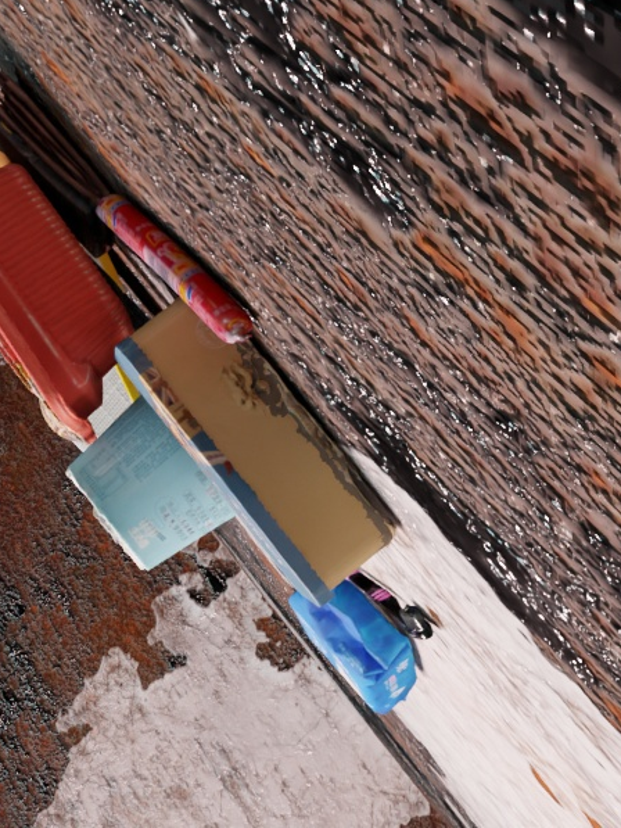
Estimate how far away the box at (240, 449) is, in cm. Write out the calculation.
Edge pixels: (156, 314), (357, 570)
Physical size: about 17.1 cm
Apparent size = sqrt((357 - 156)^2 + (570 - 314)^2) = 325 px
Focal length: about 1270 px
Depth = focal length * physical size / apparent size = 1270 * 17.1 / 325 = 66.8 cm
